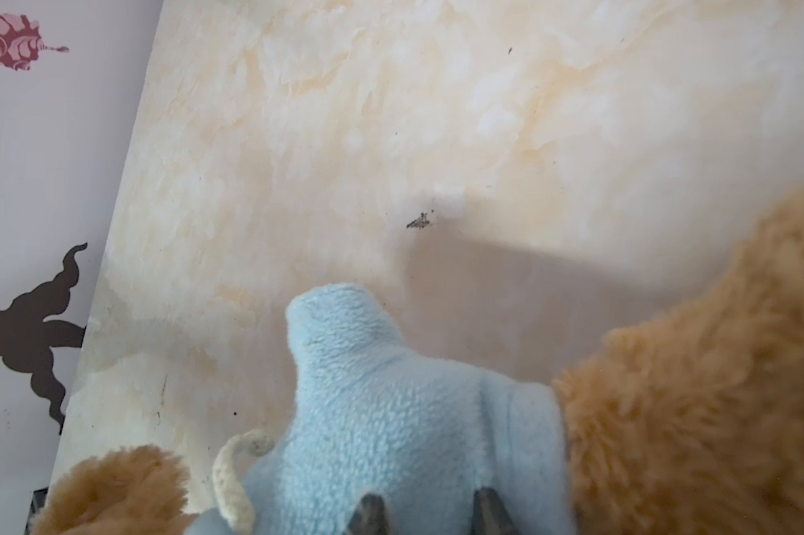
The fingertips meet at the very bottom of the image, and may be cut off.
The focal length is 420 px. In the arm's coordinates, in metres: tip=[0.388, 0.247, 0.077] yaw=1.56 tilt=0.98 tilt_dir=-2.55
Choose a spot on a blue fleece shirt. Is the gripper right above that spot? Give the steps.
Blue fleece shirt: pixel (395, 424)
Where the gripper would land: (421, 513)
Gap right in the picture ≈ -0.002 m
Gap up in the picture ≈ 0.018 m
Picture right, in the arm's axes = (cos(yaw), sin(yaw)) = (cos(1.56), sin(1.56)) = (0.011, 1.000)
Picture up, in the arm's axes = (-sin(yaw), cos(yaw)) = (-1.000, 0.011)
Move = gap right × picture right + gap up × picture up = -0.002 × (0.011, 1.000) + 0.018 × (-1.000, 0.011) = (-0.018, -0.002) m
New position = tip + move = (0.388, 0.247) + (-0.018, -0.002) = (0.370, 0.245) m
Distance to move = √((-0.018)² + (-0.002)²) = 0.018 m
Lined up (within 0.02 m)? 0.018 < 0.02, so yes
